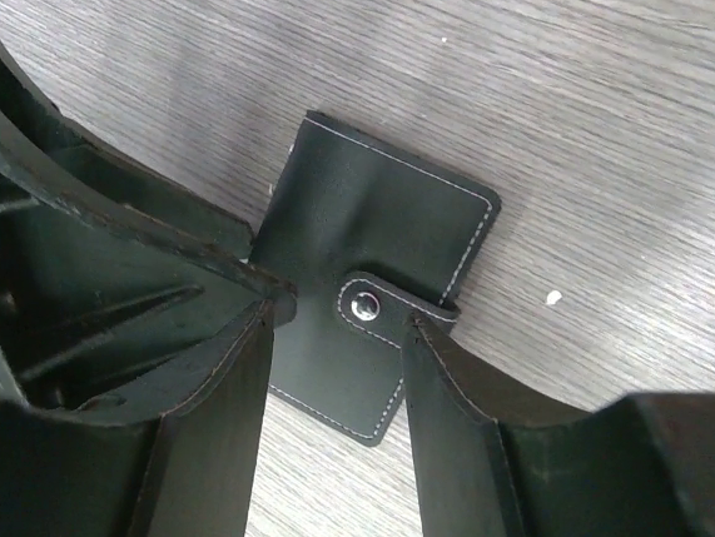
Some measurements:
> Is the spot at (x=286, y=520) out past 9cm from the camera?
Yes.
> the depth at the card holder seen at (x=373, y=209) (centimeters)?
Around 17.7cm.
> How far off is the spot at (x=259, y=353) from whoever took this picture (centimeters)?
Around 12.8cm.
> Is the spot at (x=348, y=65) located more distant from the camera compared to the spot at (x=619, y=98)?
Yes.
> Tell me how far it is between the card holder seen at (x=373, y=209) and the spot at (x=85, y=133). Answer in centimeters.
Around 10.0cm.
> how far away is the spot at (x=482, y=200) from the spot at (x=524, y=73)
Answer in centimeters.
Around 4.3cm.
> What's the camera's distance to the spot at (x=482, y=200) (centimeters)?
Around 16.8cm.
